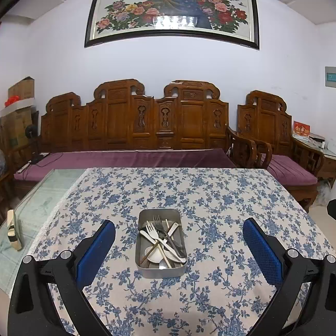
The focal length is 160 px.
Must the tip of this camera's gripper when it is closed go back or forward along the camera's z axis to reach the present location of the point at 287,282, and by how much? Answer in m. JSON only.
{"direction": "back", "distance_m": 0.087}

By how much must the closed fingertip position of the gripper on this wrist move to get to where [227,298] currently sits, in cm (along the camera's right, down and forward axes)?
(12.1, 25.7, 12.3)

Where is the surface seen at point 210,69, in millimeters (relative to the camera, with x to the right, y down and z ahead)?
(382, -949, 1265)

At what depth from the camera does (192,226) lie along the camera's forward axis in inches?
18.88

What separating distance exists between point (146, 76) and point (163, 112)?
410 mm

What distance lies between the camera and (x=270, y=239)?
0.08 metres

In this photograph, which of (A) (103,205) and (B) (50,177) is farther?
(B) (50,177)

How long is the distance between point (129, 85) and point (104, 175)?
98.8 centimetres

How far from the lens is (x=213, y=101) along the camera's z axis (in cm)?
136.3

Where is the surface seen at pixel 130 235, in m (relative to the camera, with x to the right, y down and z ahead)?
(-0.117, 0.203, 0.444)

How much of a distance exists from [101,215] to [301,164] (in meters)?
1.72

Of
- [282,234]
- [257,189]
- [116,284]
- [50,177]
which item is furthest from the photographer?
[50,177]

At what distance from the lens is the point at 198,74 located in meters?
1.30

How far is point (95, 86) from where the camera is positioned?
135.1 cm

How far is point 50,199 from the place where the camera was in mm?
579

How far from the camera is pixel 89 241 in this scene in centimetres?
8.3

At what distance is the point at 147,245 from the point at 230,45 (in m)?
1.75

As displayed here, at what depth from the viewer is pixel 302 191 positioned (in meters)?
0.93

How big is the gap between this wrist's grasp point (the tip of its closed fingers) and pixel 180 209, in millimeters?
444

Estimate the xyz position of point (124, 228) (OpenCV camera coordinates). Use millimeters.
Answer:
(-140, 190, 468)

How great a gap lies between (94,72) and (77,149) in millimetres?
830

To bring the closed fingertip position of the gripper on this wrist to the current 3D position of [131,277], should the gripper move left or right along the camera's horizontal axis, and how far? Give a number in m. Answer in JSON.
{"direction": "left", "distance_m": 0.103}

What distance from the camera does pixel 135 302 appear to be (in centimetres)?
25.4

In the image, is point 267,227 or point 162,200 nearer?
point 267,227

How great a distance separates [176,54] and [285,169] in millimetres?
1415

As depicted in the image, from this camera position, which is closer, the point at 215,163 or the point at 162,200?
the point at 162,200

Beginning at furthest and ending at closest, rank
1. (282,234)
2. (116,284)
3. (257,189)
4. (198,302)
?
(257,189) → (282,234) → (116,284) → (198,302)
